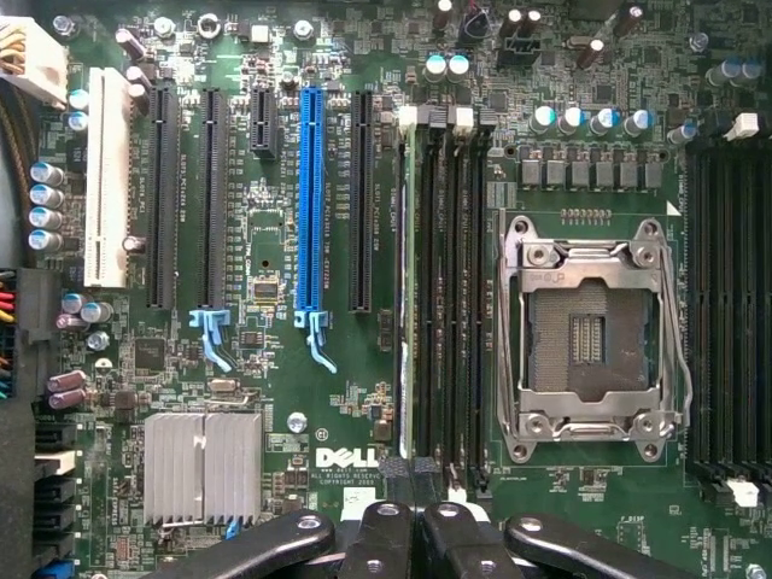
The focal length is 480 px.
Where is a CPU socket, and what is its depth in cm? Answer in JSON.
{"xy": [588, 319], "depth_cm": 19.9}
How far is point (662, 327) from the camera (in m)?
0.202
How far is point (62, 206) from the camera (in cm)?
19.6
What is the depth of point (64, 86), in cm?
19.6
